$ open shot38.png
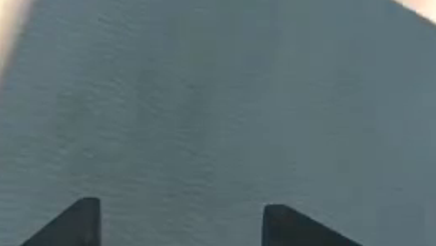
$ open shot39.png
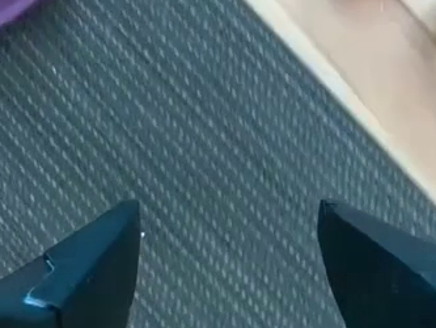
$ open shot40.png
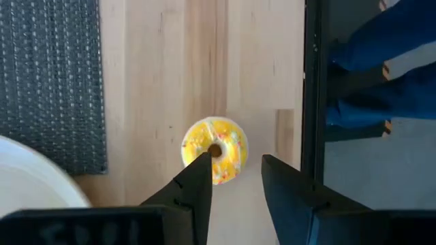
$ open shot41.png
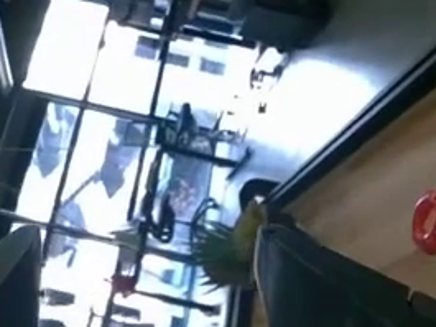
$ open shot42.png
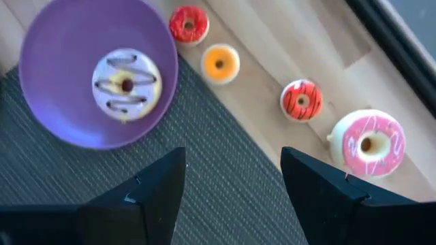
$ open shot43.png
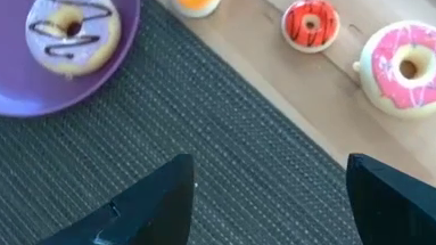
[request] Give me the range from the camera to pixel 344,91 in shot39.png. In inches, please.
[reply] roughly 9.6 in
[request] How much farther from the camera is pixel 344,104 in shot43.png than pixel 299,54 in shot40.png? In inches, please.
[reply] 5.6 in
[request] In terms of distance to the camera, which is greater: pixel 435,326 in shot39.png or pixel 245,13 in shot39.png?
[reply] pixel 245,13 in shot39.png
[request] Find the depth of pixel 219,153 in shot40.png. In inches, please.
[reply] roughly 5.9 in
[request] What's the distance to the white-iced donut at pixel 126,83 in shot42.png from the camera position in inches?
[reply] roughly 10.5 in
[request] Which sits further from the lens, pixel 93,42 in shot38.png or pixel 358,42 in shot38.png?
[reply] pixel 358,42 in shot38.png
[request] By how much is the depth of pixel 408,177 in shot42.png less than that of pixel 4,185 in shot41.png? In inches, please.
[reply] 146.0 in
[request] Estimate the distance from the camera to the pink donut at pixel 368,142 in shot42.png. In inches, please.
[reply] roughly 10.6 in
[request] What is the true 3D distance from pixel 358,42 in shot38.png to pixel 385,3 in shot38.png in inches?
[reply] roughly 2.1 in
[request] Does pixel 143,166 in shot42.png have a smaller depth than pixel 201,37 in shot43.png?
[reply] yes
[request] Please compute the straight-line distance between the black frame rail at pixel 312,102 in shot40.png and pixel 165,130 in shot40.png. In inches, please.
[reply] roughly 4.9 in
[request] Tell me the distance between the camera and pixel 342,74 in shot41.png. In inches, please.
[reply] roughly 115.7 in
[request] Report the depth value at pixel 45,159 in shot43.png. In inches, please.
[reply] roughly 13.6 in
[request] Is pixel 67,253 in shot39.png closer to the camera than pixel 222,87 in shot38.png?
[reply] yes
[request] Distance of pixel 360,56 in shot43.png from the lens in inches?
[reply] roughly 13.0 in
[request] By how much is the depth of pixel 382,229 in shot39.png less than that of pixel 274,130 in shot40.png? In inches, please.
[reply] 3.7 in
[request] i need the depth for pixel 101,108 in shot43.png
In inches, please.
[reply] roughly 13.7 in
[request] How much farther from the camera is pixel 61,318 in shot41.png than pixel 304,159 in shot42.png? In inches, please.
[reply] 138.3 in
